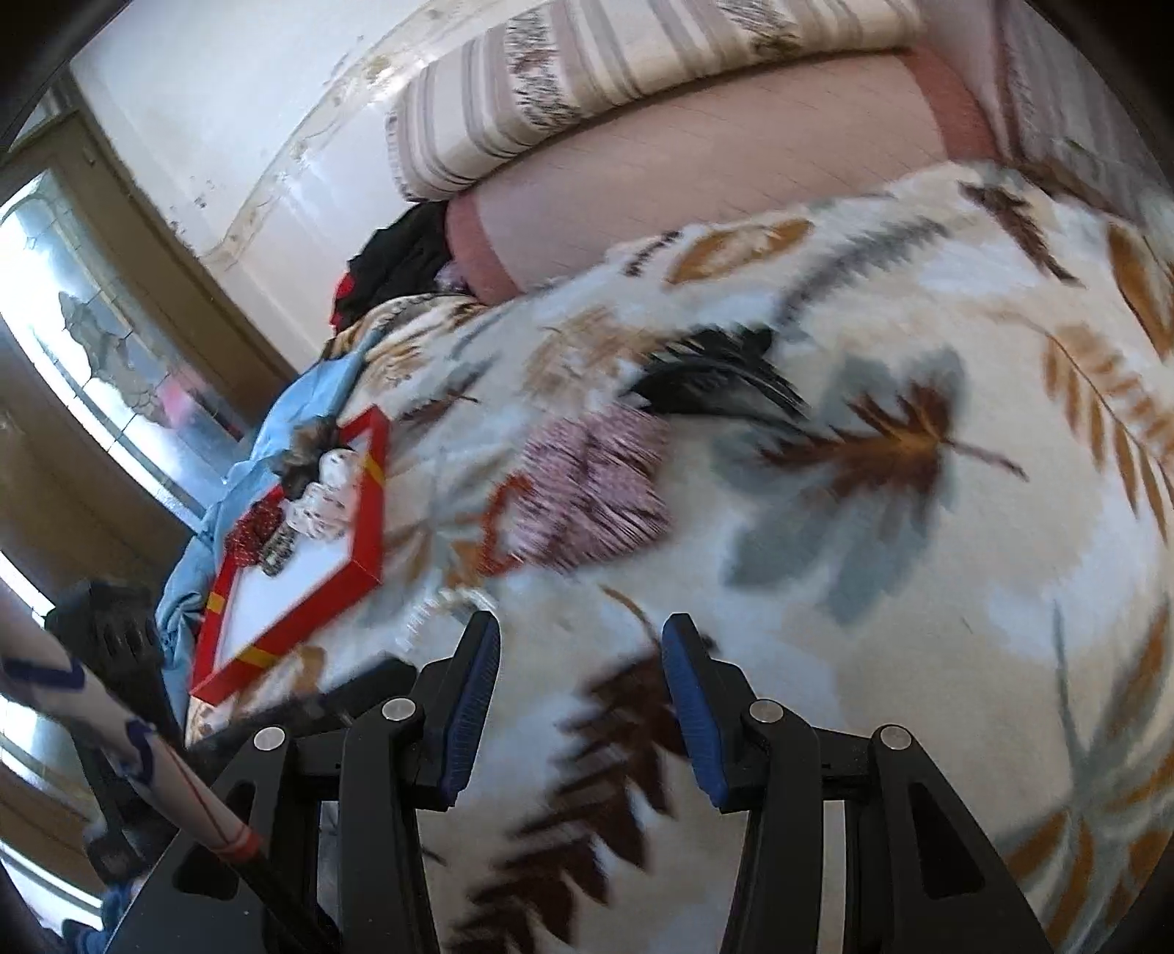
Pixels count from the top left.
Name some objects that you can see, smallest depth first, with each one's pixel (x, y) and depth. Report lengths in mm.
1. pink scrunchie: [592, 497], 206 mm
2. black hair claw clip: [708, 371], 214 mm
3. white beaded bracelet: [445, 599], 242 mm
4. orange hair tie: [490, 563], 246 mm
5. red and white tray: [252, 618], 336 mm
6. red scrunchie: [244, 544], 393 mm
7. black cloth: [404, 257], 707 mm

